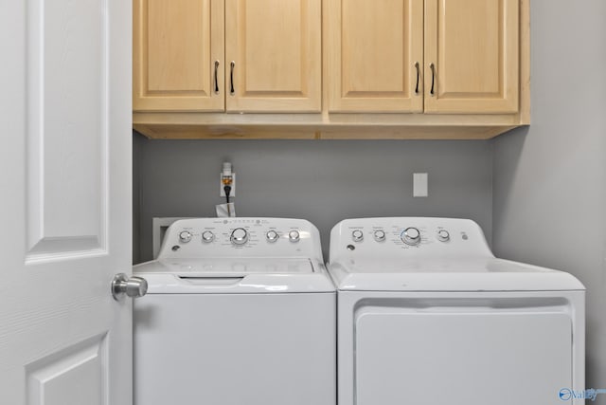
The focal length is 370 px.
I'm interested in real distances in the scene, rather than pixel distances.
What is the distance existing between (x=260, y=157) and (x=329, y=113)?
46cm

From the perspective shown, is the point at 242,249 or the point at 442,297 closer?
the point at 442,297

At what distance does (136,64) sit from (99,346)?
3.05 ft

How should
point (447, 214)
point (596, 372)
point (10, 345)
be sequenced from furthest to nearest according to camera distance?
point (447, 214) → point (596, 372) → point (10, 345)

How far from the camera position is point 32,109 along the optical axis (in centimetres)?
66

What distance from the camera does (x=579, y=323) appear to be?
930mm

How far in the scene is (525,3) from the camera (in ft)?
4.34

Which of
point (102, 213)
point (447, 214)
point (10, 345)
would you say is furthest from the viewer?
point (447, 214)

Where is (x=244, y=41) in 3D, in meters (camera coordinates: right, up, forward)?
(-0.20, 0.56, 1.30)

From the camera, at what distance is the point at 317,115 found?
134 cm

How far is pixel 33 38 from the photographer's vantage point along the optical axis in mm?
655

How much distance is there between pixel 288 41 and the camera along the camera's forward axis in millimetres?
1302

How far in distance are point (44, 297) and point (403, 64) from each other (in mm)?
1235

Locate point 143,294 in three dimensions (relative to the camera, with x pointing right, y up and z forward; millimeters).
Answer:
(-371, -213, 866)

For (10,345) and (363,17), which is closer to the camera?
(10,345)

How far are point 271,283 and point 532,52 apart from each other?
1.22 metres

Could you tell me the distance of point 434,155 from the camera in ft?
5.55

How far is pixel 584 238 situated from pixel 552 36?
0.67 meters

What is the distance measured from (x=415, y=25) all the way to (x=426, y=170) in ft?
2.08

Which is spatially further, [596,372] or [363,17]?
[363,17]

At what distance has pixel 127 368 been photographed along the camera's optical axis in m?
0.91

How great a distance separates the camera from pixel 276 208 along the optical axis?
5.52 feet

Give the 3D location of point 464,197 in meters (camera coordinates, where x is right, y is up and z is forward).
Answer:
(0.73, 0.02, 1.70)
